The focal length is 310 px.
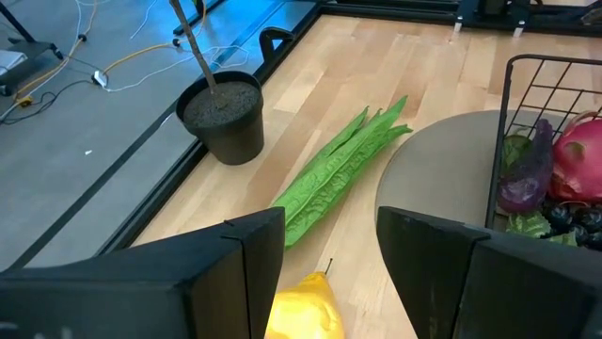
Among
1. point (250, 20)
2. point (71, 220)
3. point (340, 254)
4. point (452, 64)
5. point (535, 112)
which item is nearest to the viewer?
point (340, 254)

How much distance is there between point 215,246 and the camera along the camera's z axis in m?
0.06

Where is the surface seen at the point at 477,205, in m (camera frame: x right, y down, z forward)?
(0.239, 0.047, 0.417)

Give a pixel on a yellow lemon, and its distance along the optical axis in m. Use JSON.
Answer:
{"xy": [301, 311], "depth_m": 0.275}

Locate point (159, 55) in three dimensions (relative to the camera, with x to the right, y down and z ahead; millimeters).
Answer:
(-1313, -1060, 2753)

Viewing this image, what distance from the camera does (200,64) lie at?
0.42 m

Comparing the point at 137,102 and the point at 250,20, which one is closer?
the point at 137,102

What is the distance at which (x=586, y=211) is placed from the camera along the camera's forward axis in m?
0.33

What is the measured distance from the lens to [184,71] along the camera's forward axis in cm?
251.1

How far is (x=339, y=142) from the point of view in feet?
1.51

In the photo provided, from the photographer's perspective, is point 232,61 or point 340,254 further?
point 232,61

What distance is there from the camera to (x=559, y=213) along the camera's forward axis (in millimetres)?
332

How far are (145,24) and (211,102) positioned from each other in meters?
3.48

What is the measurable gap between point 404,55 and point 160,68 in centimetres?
245.5

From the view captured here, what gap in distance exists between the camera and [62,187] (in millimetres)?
1735

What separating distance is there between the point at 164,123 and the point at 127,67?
1.02 m

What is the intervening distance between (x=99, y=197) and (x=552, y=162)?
1.94m

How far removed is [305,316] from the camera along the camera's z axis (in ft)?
0.89
